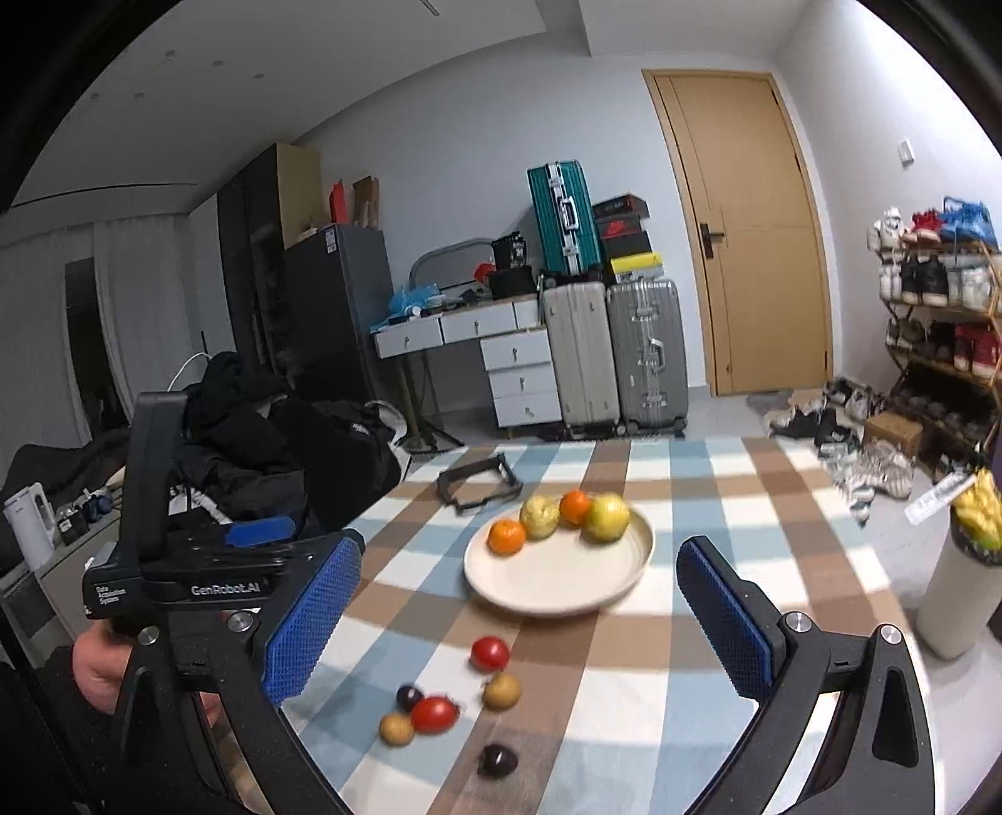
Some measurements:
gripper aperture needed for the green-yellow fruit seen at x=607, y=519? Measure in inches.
1.8
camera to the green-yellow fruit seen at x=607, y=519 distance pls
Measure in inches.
15.5
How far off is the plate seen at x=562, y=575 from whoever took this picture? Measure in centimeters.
37.3
